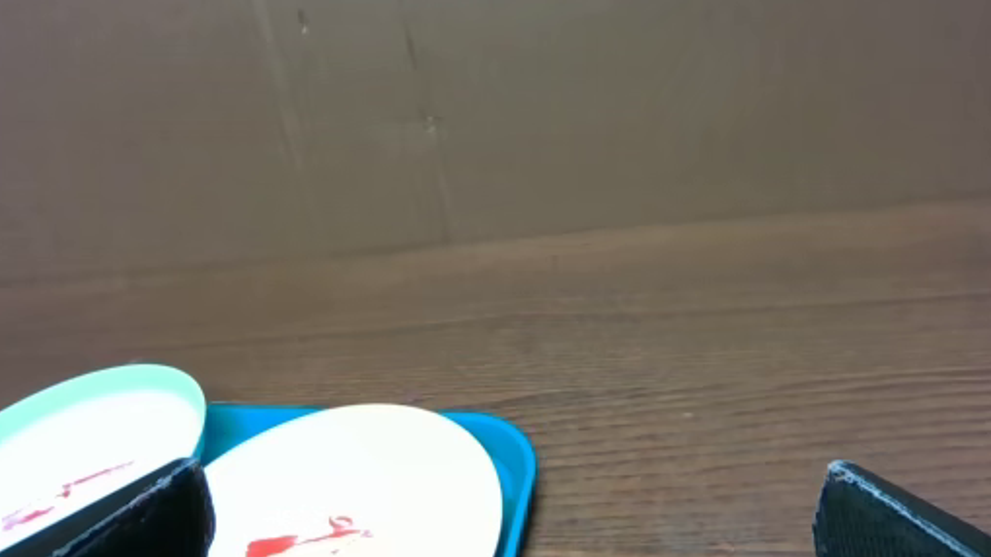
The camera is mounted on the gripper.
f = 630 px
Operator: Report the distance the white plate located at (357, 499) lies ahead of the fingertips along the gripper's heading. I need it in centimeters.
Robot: 18.0 cm.
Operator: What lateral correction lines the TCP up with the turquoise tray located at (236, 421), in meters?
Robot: 0.179 m to the left.
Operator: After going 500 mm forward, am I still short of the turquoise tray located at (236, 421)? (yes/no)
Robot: No.
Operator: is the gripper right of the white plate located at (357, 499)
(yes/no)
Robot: Yes.
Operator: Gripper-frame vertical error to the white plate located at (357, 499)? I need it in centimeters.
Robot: 18.3 cm down.
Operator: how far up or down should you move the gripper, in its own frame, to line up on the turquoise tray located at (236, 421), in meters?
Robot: 0.192 m down.
